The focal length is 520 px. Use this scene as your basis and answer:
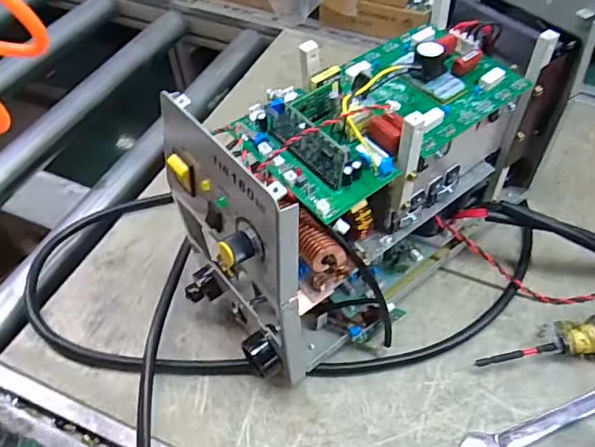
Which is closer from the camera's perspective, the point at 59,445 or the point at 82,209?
the point at 59,445

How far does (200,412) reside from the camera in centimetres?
46.8

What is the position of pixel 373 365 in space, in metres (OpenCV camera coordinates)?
(0.071, 0.130, 0.486)

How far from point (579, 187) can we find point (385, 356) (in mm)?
338

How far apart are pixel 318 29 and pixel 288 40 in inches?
2.53

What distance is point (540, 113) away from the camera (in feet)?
1.64

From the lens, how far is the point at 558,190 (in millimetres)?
619

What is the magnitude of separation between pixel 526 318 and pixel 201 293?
31.8 cm

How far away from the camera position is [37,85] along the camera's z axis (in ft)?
3.04

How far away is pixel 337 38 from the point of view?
821 millimetres

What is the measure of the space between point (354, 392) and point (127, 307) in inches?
9.30

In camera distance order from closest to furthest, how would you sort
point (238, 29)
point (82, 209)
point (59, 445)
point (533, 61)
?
point (533, 61) → point (59, 445) → point (82, 209) → point (238, 29)

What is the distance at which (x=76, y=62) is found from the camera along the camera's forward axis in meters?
0.97

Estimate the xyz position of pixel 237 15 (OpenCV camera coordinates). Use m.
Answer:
(-0.101, -0.352, 0.871)

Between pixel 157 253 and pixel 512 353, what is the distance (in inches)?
14.48

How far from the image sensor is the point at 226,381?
481mm

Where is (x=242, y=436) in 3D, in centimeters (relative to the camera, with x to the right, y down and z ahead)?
(-4.5, 17.8, 45.3)

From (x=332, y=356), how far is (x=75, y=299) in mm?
262

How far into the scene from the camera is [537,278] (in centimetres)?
53.7

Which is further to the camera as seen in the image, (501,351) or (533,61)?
(501,351)

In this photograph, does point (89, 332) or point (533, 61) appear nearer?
point (533, 61)

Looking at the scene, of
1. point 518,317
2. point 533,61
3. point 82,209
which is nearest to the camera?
point 533,61

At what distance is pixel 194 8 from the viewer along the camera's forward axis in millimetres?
884
